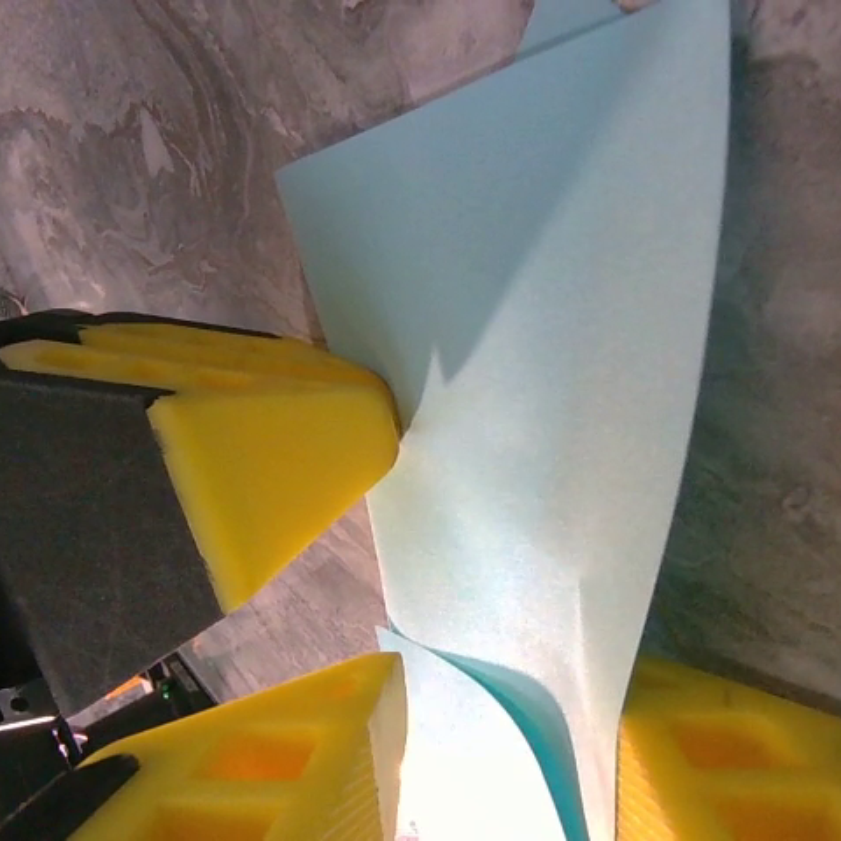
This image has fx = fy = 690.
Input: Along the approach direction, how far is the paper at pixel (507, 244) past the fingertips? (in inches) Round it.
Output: Approximately 1 inch.
